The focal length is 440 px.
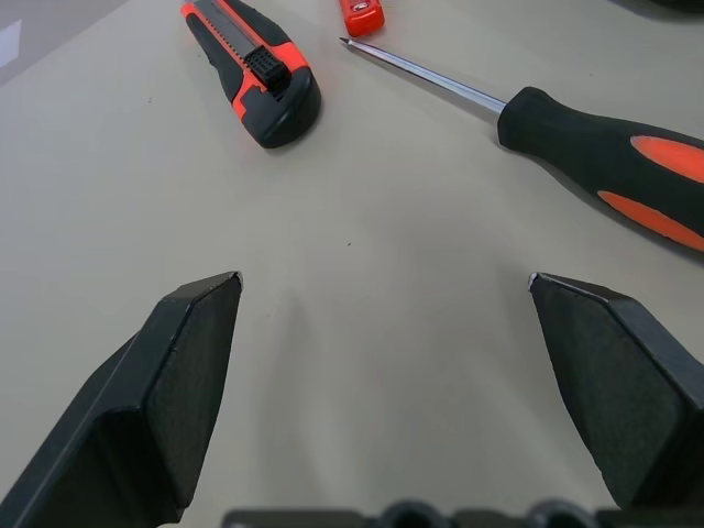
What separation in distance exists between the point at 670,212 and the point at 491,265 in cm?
4.6

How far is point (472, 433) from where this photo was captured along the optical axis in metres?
0.107

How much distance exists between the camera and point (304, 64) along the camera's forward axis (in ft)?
0.563

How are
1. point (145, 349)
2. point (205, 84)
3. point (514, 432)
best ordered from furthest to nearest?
point (205, 84)
point (514, 432)
point (145, 349)

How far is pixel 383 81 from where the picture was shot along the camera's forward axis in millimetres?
173

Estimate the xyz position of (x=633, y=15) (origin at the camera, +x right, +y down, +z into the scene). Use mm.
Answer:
(98, -87, 150)

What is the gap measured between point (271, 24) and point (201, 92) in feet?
0.154

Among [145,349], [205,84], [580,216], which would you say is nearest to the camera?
[145,349]

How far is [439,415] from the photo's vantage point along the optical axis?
111 mm

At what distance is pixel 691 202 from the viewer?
103 millimetres

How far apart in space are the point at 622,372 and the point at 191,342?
0.227ft

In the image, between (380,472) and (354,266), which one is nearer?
(380,472)

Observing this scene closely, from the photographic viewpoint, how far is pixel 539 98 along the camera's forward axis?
0.437ft

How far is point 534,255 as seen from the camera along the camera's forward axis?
0.409 feet

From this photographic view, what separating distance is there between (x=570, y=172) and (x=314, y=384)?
9.8cm

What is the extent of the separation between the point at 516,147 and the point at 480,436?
0.090 meters

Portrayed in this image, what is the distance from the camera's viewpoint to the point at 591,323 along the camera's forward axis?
0.077 meters

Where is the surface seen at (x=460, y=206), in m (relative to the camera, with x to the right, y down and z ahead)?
(0.034, -0.019, 0.138)

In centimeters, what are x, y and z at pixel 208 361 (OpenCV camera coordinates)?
(-2.6, 1.8, 7.9)

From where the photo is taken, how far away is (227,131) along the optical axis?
19.1 centimetres

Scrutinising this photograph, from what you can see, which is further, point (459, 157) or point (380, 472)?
point (459, 157)

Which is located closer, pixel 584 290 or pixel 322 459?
pixel 584 290
